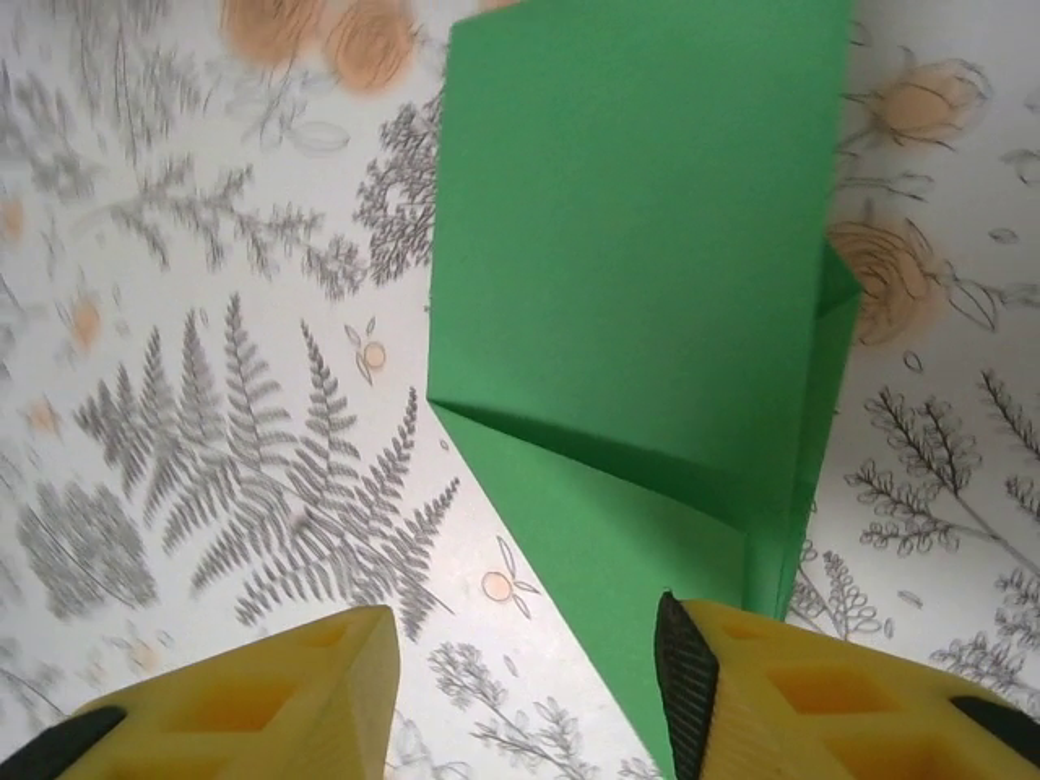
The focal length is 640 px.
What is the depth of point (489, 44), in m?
0.150
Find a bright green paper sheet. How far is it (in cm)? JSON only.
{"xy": [644, 307], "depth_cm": 13.8}
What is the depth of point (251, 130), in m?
0.199
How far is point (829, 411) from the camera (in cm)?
13.7
